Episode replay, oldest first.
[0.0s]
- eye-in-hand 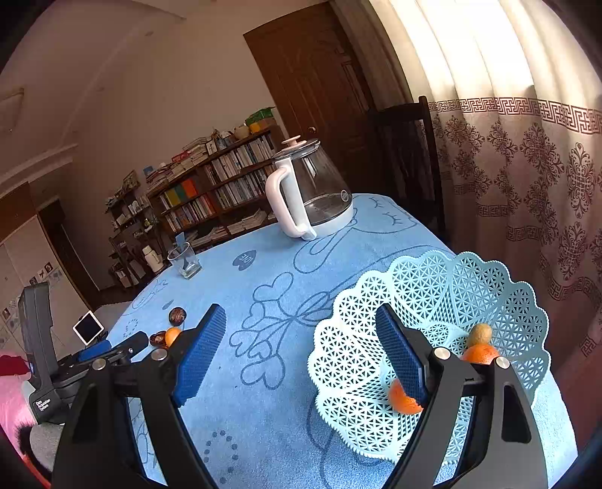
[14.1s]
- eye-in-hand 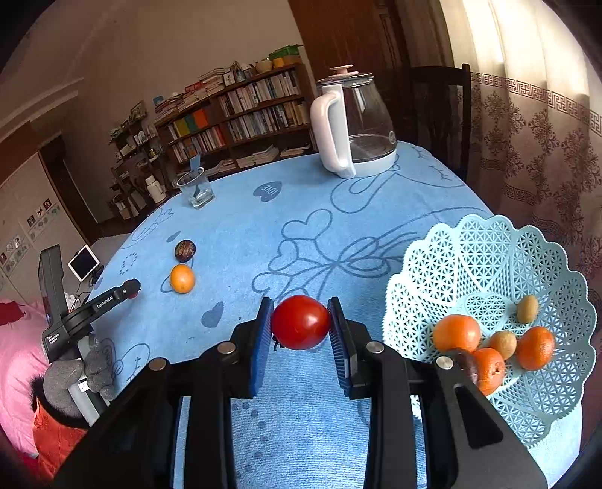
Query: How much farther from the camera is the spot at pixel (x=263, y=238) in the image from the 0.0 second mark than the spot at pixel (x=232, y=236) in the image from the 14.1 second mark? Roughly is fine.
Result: 211 millimetres
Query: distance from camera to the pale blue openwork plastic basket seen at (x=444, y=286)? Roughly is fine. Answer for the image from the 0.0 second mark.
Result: 214 millimetres
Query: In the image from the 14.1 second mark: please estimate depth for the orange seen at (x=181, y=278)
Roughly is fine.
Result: 284 millimetres
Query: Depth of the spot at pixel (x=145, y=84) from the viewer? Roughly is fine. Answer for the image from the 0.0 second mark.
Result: 1669 millimetres
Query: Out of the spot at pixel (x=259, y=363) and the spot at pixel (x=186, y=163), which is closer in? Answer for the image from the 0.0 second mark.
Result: the spot at pixel (x=259, y=363)
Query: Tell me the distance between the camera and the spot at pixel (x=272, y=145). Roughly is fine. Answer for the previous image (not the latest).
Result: 1761 millimetres
